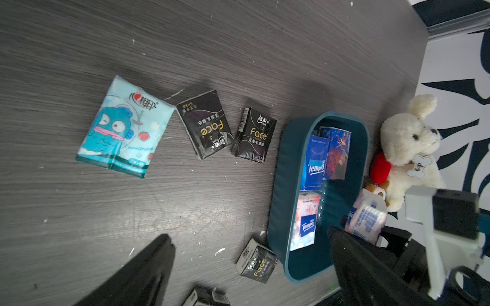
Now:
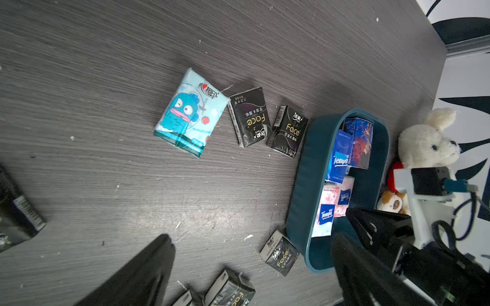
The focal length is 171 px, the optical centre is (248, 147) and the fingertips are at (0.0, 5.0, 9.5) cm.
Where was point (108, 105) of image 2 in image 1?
[15, 128]
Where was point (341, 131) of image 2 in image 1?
[314, 136]
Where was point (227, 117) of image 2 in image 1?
[180, 127]
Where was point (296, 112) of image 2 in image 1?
[261, 115]
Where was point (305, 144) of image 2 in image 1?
[278, 147]
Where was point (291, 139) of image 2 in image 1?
[258, 145]
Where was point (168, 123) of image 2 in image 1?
[93, 144]
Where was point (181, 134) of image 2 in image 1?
[113, 155]
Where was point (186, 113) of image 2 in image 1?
[117, 130]
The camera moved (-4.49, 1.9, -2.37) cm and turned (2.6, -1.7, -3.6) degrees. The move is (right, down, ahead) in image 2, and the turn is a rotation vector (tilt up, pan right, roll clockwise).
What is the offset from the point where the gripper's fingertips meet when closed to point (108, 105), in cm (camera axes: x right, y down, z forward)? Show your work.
Same point in image 1: (15, 128)
Lens distortion: small
Without the rotation = (15, 128) rotated by (-2.6, 1.7, 3.6) degrees = (32, 123)
Parallax in x = 32 - 108 = -76 px
Pixels from centre = 32 - 248 = -216 px
Depth = (focal length · move right - pixels from centre · move ahead) / parallax = (171 · (-4.49) - (-216) · (-2.37)) / (-76) = (-767.79 - 511.92) / (-76) = -1279.71 / (-76) = 16.8 cm
Right of the camera ≈ -13.9 cm
Down from the camera ≈ -3.8 cm
Offset = (right, down, depth) - fingertips = (-13.9, -3.8, 16.8) - (0.0, 5.0, 9.5) = (-13.9, -8.8, 7.3) cm
Between the fingers? no
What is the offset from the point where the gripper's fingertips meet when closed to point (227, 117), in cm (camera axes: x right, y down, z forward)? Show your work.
Same point in image 1: (180, 127)
Lens distortion: small
Without the rotation = (180, 127) rotated by (-2.6, 1.7, 3.6) degrees = (187, 131)
Parallax in x = 187 - 227 = -40 px
Pixels from centre = 187 - 248 = -61 px
Depth = (focal length · move right - pixels from centre · move ahead) / parallax = (171 · (-4.49) - (-61) · (-2.37)) / (-40) = (-767.79 - 144.57) / (-40) = -912.36 / (-40) = 22.8 cm
Right of the camera ≈ -2.8 cm
Down from the camera ≈ -3.7 cm
Offset = (right, down, depth) - fingertips = (-2.8, -3.7, 22.8) - (0.0, 5.0, 9.5) = (-2.8, -8.7, 13.3) cm
Between the fingers? no
